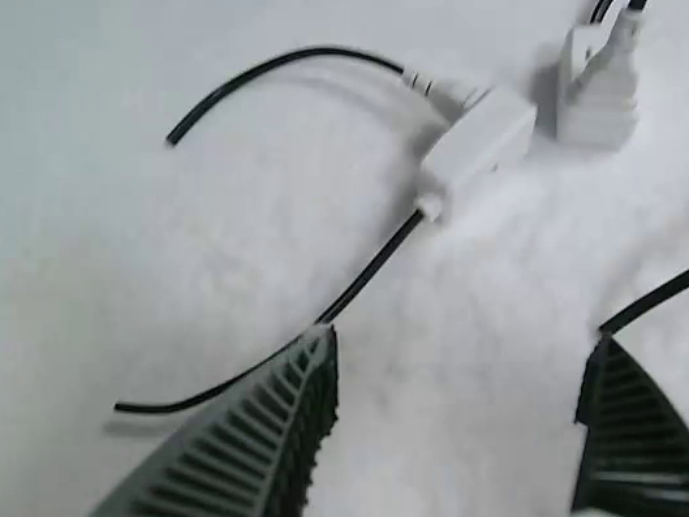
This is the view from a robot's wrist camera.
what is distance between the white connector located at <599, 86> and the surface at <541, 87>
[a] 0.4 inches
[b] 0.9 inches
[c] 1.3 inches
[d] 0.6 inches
c
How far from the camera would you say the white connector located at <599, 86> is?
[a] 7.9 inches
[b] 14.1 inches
a
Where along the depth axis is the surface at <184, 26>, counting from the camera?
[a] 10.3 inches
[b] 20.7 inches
a
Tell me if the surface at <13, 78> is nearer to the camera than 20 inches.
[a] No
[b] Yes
b
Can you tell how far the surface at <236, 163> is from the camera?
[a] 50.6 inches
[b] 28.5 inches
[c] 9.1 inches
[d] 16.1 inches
c
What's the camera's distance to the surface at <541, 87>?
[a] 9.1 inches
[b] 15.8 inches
a
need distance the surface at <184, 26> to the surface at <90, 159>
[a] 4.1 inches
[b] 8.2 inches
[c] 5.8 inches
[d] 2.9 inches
d
